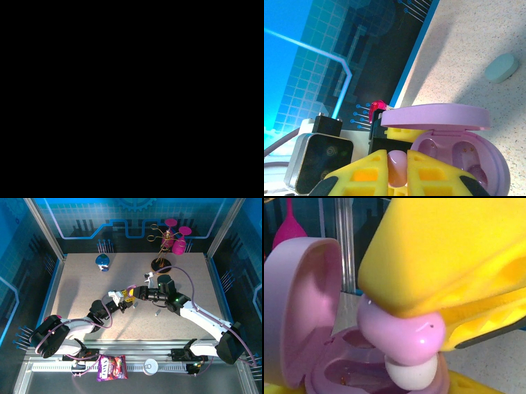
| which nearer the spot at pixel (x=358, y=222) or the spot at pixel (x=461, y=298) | the spot at pixel (x=461, y=298) |
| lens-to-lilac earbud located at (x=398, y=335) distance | 5.8 centimetres |
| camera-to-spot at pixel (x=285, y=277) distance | 5.5 centimetres |
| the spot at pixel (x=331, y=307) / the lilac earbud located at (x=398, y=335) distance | 5.1 centimetres |
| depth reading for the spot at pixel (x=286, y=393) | 7.6 centimetres |
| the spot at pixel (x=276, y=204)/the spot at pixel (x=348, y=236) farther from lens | the spot at pixel (x=348, y=236) |
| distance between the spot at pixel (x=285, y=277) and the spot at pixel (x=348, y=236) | 81.1 centimetres |
